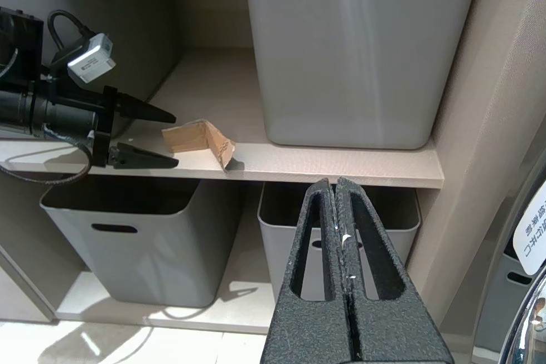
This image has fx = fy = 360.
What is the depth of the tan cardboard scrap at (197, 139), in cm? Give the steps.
Actual size ~ 4.7 cm
Endpoints: (194, 150), (204, 119)
Size in pixels = sqrt((204 - 194)**2 + (150 - 119)**2) = 33 px
Depth = focal length * actual size / size in pixels = 360 * 4.7 / 33 = 51.3 cm
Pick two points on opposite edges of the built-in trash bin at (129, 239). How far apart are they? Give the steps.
Actual size ~ 32.1 cm
Endpoints: (66, 237), (231, 244)
Size in pixels = sqrt((231 - 66)**2 + (244 - 237)**2) = 165 px
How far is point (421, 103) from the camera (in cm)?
45.6
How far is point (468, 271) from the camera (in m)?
0.510
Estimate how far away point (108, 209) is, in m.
0.762
